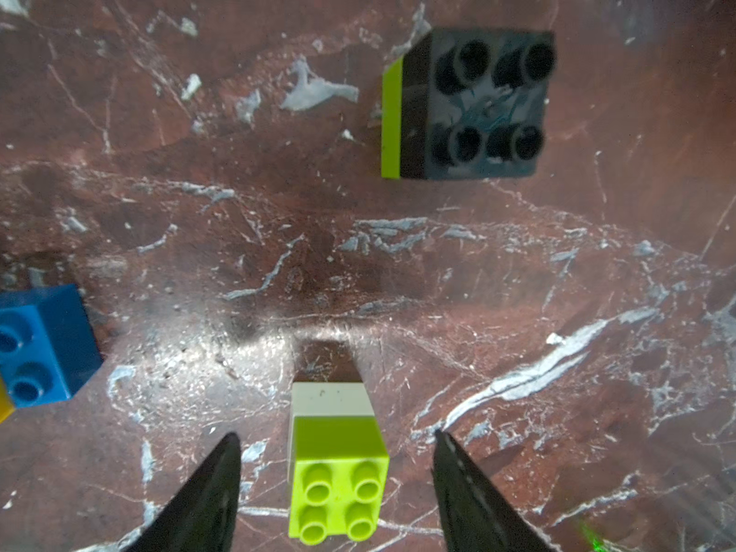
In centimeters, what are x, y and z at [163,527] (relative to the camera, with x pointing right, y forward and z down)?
(-4.1, 5.8, 4.7)

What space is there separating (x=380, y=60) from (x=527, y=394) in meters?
0.159

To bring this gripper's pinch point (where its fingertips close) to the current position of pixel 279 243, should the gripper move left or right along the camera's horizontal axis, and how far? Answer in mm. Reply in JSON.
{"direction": "left", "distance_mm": 24}

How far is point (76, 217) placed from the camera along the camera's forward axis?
0.309ft

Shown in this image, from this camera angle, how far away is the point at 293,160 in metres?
0.107

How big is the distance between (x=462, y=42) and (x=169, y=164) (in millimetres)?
93

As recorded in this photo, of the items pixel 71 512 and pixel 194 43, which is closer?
pixel 194 43

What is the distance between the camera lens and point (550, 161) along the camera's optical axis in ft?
0.433

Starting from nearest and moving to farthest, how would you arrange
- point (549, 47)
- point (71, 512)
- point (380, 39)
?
1. point (549, 47)
2. point (380, 39)
3. point (71, 512)

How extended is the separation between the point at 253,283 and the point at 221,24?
3.13 inches

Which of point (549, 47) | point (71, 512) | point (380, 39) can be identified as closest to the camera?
point (549, 47)

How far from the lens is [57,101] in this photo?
8.5 centimetres

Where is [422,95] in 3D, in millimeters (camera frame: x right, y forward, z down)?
(13, 79, -43)

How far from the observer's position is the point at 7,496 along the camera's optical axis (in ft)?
0.378

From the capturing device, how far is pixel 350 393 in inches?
5.22

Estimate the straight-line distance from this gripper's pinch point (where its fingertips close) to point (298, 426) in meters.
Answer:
0.023

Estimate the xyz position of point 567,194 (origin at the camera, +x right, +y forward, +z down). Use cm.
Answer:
(8.3, 13.8, -3.2)

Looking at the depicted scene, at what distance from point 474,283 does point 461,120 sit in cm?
7.6

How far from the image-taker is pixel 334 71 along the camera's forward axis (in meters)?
0.102

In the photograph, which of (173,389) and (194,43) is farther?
(173,389)

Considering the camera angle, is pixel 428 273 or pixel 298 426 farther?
pixel 428 273

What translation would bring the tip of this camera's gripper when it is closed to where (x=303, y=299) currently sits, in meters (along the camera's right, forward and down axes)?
(-0.017, 0.027, -0.041)

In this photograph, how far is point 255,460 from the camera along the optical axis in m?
0.139

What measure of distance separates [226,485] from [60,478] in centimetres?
10.4

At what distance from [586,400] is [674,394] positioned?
0.190 ft

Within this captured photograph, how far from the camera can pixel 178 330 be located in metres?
0.114

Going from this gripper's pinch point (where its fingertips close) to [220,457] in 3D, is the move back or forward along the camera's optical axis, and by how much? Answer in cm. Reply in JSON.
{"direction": "back", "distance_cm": 1.8}
